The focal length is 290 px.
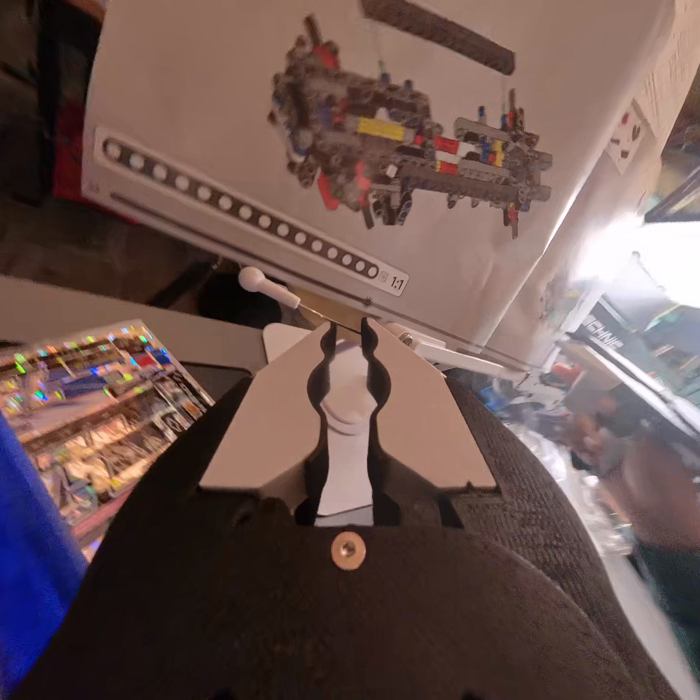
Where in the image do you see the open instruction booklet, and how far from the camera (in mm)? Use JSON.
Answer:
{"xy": [227, 94], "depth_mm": 100}

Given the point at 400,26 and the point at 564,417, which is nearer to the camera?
the point at 400,26

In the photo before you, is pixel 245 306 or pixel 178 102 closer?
pixel 178 102

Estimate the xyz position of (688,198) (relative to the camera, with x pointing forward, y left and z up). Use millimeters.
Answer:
(3923, -4527, 2024)

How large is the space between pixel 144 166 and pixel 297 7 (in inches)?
2.93

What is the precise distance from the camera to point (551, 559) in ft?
0.173

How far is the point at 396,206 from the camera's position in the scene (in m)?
0.143

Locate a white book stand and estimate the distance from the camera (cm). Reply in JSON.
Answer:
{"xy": [454, 356], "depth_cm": 20.2}

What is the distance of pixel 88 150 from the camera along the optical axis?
0.095 metres

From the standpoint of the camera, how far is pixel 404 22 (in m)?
0.113

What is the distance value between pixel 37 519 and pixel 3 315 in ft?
0.658

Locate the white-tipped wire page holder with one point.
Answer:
(265,288)

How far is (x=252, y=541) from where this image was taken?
51 mm

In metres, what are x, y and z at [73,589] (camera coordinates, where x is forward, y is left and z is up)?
(0.085, 0.080, -0.069)

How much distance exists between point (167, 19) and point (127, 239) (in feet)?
5.167

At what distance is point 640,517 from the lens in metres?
0.285

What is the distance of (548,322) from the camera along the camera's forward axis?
0.268 meters

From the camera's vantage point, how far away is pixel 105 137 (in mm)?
95

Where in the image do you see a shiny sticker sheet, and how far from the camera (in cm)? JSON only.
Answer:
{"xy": [87, 397], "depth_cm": 20.3}

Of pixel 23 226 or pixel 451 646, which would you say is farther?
pixel 23 226

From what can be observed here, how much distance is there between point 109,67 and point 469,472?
153 millimetres
